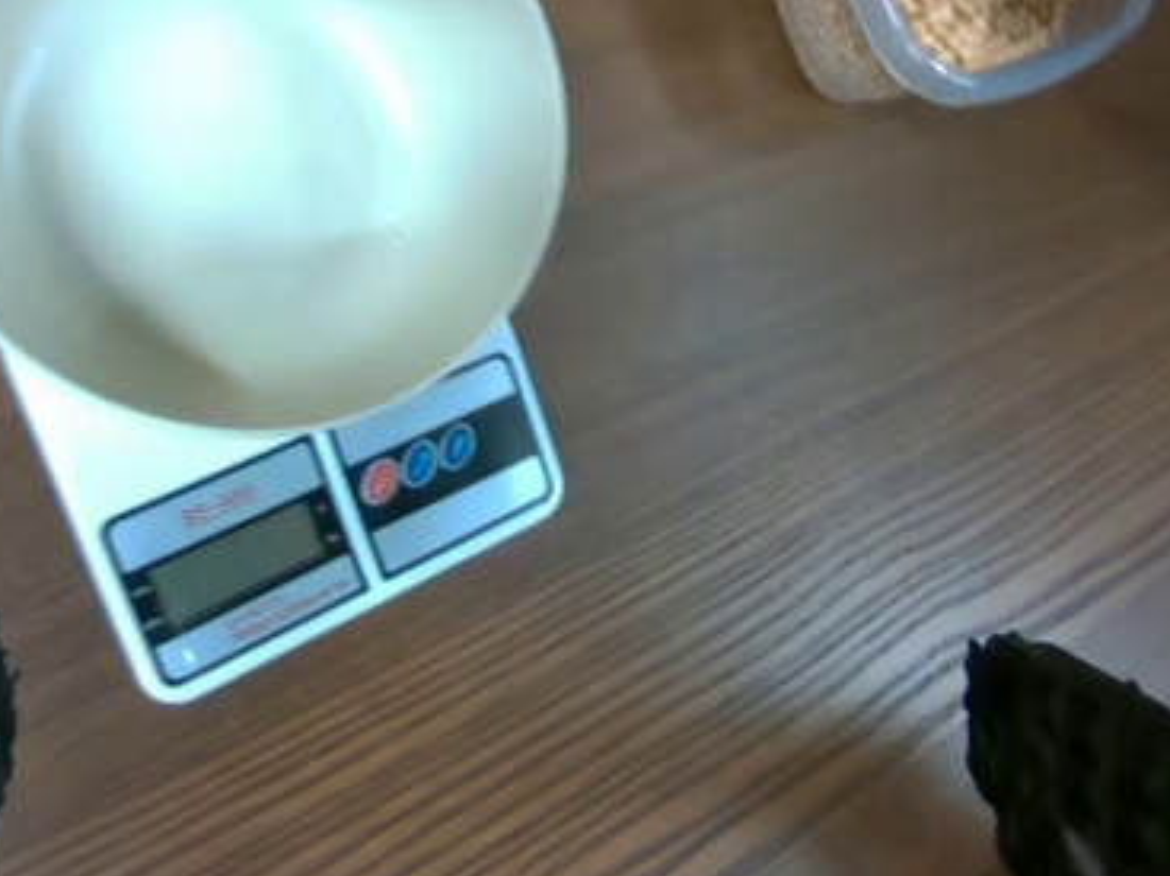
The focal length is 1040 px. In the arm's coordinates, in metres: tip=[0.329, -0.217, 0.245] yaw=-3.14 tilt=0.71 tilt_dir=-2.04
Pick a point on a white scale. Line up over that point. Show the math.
White scale: pixel (253, 536)
Spot straight below the gripper: (224, 544)
Error right in the image ≈ 0.008 m
Error up in the image ≈ 0.002 m
Image right, in the arm's axes = (cos(yaw), sin(yaw)) = (cos(-3.14), sin(-3.14)) = (-1.000, -0.002)
Image up, in the arm's axes = (-sin(yaw), cos(yaw)) = (0.002, -1.000)
Move = error right * image right + error up * image up = 0.008 * (-1.000, -0.002) + 0.002 * (0.002, -1.000) = (-0.008, -0.002) m
Goal = tip + move = (0.329, -0.217) + (-0.008, -0.002) = (0.321, -0.219) m
Length of the move = sqrt((-0.008)^2 + (-0.002)^2) = 0.008 m
Already lined up (within 0.02 m)? 0.008 < 0.02, so yes
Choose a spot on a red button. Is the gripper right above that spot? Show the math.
Red button: pixel (380, 476)
Spot straight below the gripper: (224, 544)
Error right in the image ≈ 0.048 m
Error up in the image ≈ 0.021 m
Image right, in the arm's axes = (cos(yaw), sin(yaw)) = (cos(-3.14), sin(-3.14)) = (-1.000, -0.002)
Image up, in the arm's axes = (-sin(yaw), cos(yaw)) = (0.002, -1.000)
Move = error right * image right + error up * image up = 0.048 * (-1.000, -0.002) + 0.021 * (0.002, -1.000) = (-0.048, -0.021) m
Goal = tip + move = (0.329, -0.217) + (-0.048, -0.021) = (0.281, -0.238) m
Length of the move = sqrt((-0.048)^2 + (-0.021)^2) = 0.052 m
Lined up (within 0.02 m)? 0.052 >= 0.02, so no
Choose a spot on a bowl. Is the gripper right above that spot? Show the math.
Bowl: pixel (212, 74)
Spot straight below the gripper: (224, 544)
Error right in the image ≈ -0.015 m
Error up in the image ≈ 0.139 m
Image right, in the arm's axes = (cos(yaw), sin(yaw)) = (cos(-3.14), sin(-3.14)) = (-1.000, -0.002)
Image up, in the arm's axes = (-sin(yaw), cos(yaw)) = (0.002, -1.000)
Move = error right * image right + error up * image up = -0.015 * (-1.000, -0.002) + 0.139 * (0.002, -1.000) = (0.015, -0.139) m
Goal = tip + move = (0.329, -0.217) + (0.015, -0.139) = (0.344, -0.356) m
Length of the move = sqrt(0.015^2 + (-0.139)^2) = 0.140 m
Lined up (within 0.02 m)? 0.140 >= 0.02, so no
